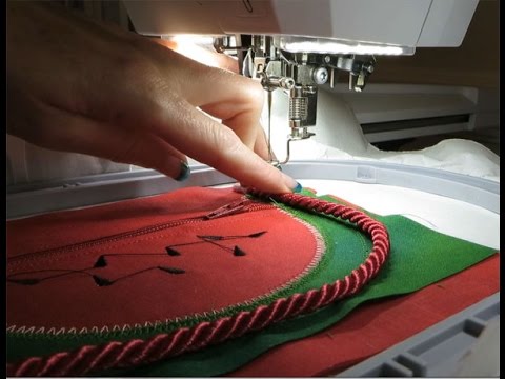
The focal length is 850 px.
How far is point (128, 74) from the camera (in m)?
0.306
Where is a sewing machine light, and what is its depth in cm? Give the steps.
Position in the image: (337, 46)
Opposite edges: (274, 42), (415, 51)
Size in pixels = sqrt((415 - 274)^2 + (51 - 42)^2) = 141 px
Actual size: about 5.5 cm
Distance from the camera = focal length * actual size / size in pixels = 850 * 5.5 / 141 = 33.2 cm
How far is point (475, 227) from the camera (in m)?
0.347
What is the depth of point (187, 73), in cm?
33.3
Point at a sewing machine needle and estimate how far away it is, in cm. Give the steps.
Position in the image: (269, 125)
Opposite edges: (269, 91), (270, 162)
Size in pixels = sqrt((270 - 269)^2 + (162 - 91)^2) = 71 px
Actual size: about 3.3 cm
Distance from the camera = focal length * actual size / size in pixels = 850 * 3.3 / 71 = 39.5 cm
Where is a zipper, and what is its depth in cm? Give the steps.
Position in the image: (157, 227)
Opposite edges: (7, 261), (270, 204)
Size in pixels = sqrt((270 - 7)^2 + (261 - 204)^2) = 269 px
Actual size: about 11.6 cm
Distance from the camera = focal length * actual size / size in pixels = 850 * 11.6 / 269 = 36.7 cm
